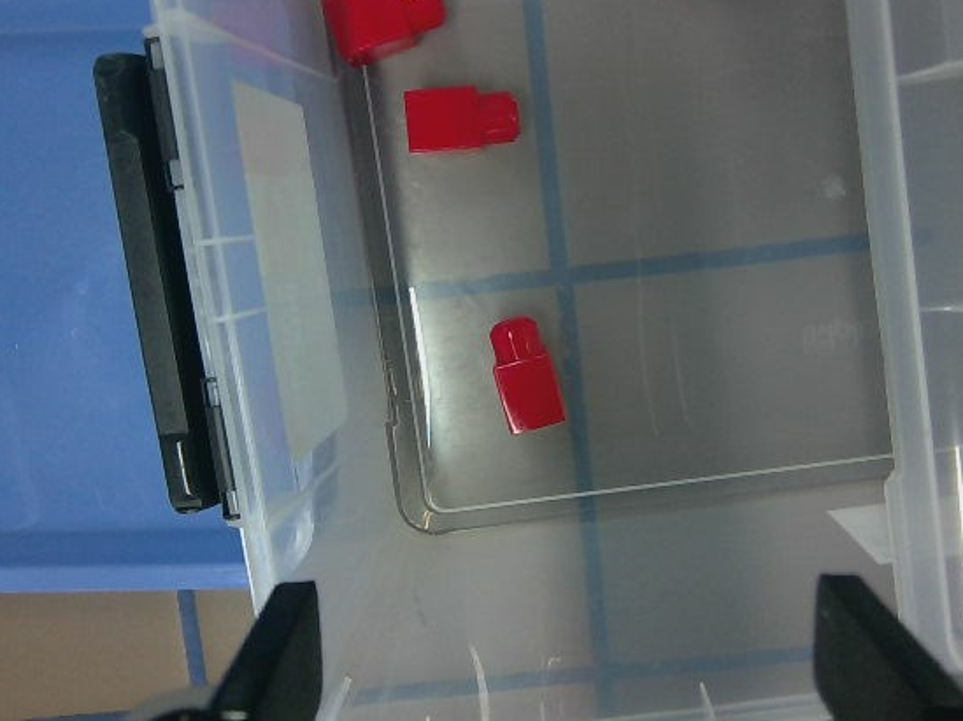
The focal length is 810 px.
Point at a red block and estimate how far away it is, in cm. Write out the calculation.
Location: (449, 116)
Edges: (408, 121), (518, 115)
Apparent size = √((518 − 408)² + (121 − 115)²) = 110 px
True size ≈ 5.7 cm
Distance from the camera = focal length × true size ÷ apparent size = 810 × 5.7 ÷ 110 = 42.0 cm
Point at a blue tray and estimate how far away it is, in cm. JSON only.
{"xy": [48, 474], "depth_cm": 47.0}
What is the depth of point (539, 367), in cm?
42.0
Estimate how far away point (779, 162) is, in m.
0.44
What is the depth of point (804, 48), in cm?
43.6
